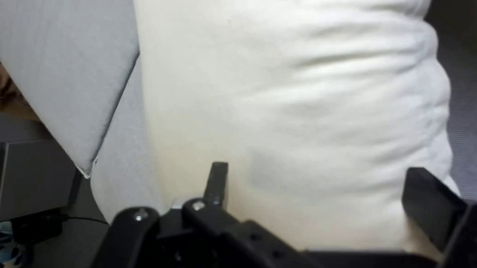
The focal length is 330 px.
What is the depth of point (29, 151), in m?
1.274
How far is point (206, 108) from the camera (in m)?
0.193
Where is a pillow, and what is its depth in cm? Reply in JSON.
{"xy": [296, 83], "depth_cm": 16.0}
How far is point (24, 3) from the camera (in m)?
0.698
